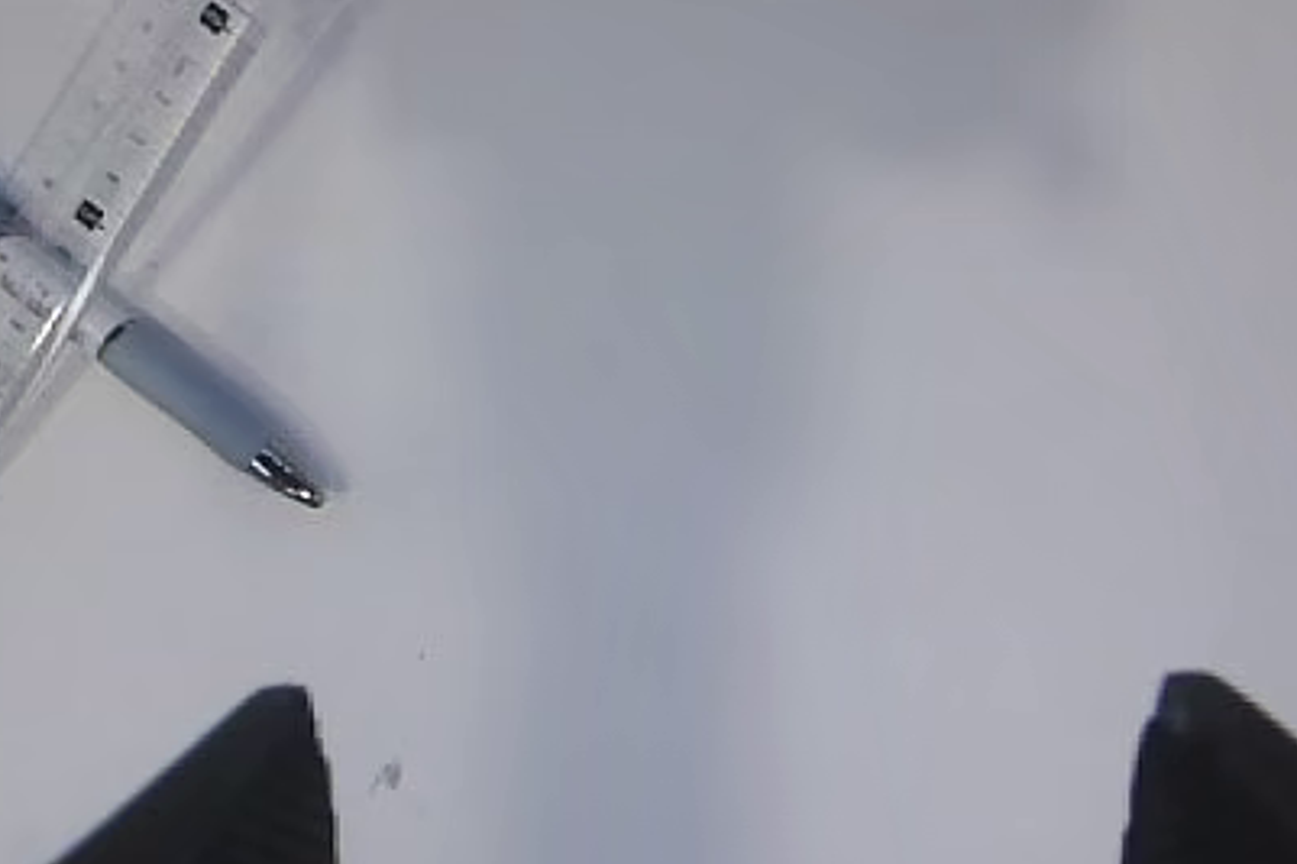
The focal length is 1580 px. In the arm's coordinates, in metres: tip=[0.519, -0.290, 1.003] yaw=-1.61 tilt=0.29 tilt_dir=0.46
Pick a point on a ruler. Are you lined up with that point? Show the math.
Ruler: at (50, 276)
Where the gripper would land: (843, 347)
Error right in the picture ≈ -0.165 m
Error up in the picture ≈ 0.013 m
Picture right, in the arm's axes = (cos(yaw), sin(yaw)) = (cos(-1.61), sin(-1.61)) = (-0.039, -0.999)
Picture up, in the arm's axes = (-sin(yaw), cos(yaw)) = (0.999, -0.039)
Move = error right × picture right + error up × picture up = -0.165 × (-0.039, -0.999) + 0.013 × (0.999, -0.039) = (0.019, 0.164) m
Target = tip + move = (0.519, -0.290) + (0.019, 0.164) = (0.538, -0.126) m
Length of the move = √(0.019² + 0.164²) = 0.165 m
Lined up (within 0.02 m)? 0.165 ≥ 0.02, so no
